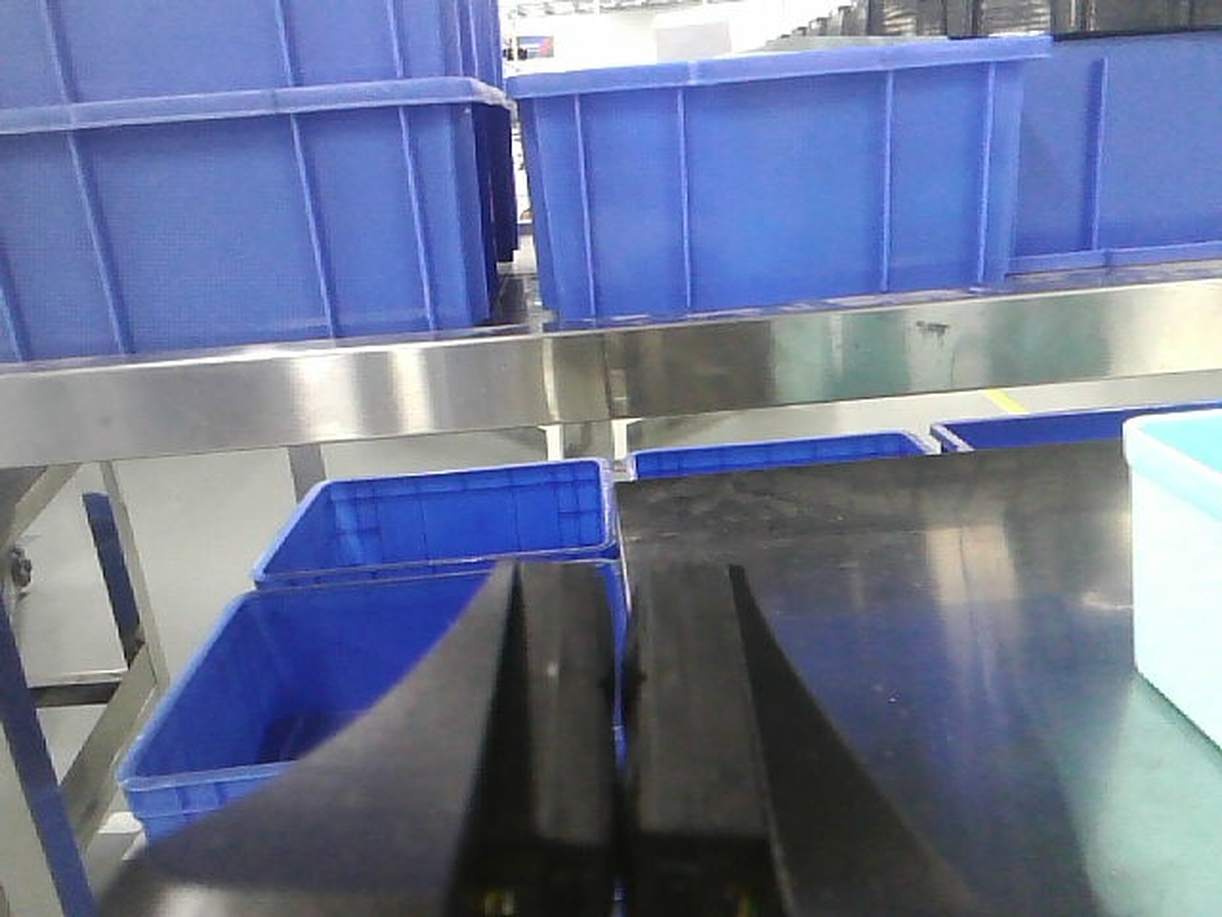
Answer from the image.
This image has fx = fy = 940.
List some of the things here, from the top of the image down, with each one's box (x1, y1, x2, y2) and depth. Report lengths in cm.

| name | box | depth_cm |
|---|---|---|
| blue plastic crate | [0, 0, 502, 107] | 56.3 |
| large blue plastic bin | [1014, 32, 1222, 271] | 73.5 |
| large blue plastic bin | [508, 36, 1050, 321] | 62.4 |
| blue plastic crate | [0, 78, 506, 361] | 60.8 |
| stainless steel shelf | [0, 277, 1222, 468] | 58.7 |
| white bin | [1125, 411, 1222, 745] | 31.9 |
| blue plastic crate | [254, 458, 619, 588] | 138.9 |
| large blue plastic bin | [118, 575, 485, 839] | 102.9 |

